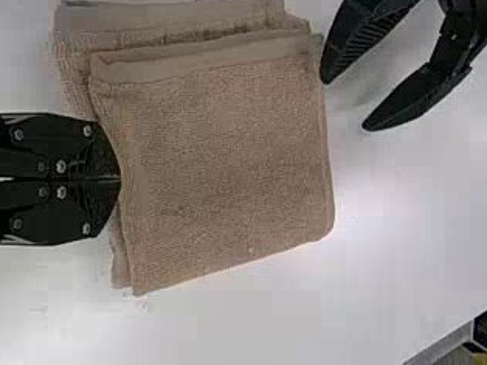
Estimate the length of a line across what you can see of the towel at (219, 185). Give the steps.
Actual size ≈ 16.9 cm
Endpoints: (201, 42), (230, 267)
Apparent size = sqrt((230 - 201)^2 + (267 - 42)^2) = 227 px
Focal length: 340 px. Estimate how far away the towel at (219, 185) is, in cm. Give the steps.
Distance from the camera = focal length * actual size / apparent size = 340 * 16.9 / 227 = 25.3 cm
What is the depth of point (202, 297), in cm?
32.6
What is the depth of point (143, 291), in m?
0.245
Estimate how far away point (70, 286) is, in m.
0.275
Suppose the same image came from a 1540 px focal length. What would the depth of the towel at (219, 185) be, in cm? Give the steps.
Distance from the camera = focal length * actual size / apparent size = 1540 * 16.9 / 227 = 114.7 cm
